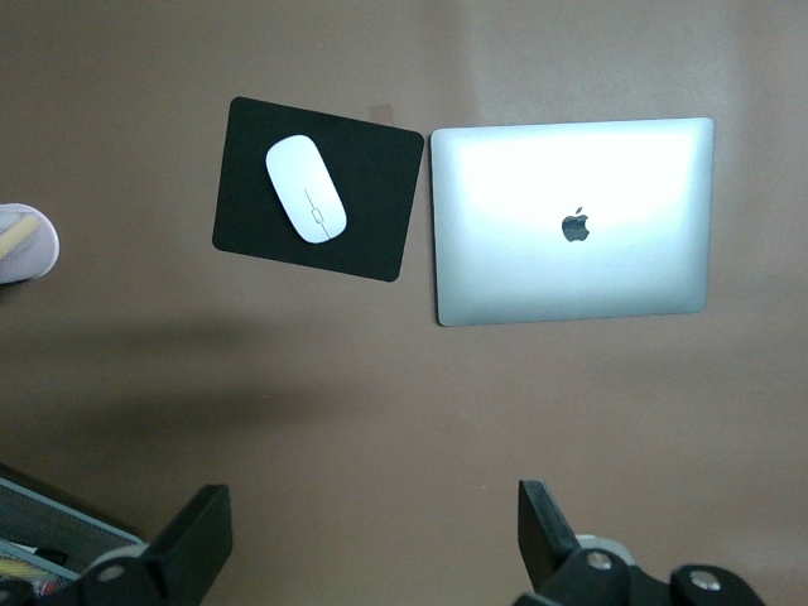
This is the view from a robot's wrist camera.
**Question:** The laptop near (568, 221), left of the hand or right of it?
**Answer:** Looks like right.

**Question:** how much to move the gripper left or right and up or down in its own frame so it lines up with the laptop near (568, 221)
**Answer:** Move the gripper 0.183m right and 0.124m up.

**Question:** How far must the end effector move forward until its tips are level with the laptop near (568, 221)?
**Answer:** Around 0.376m forward.

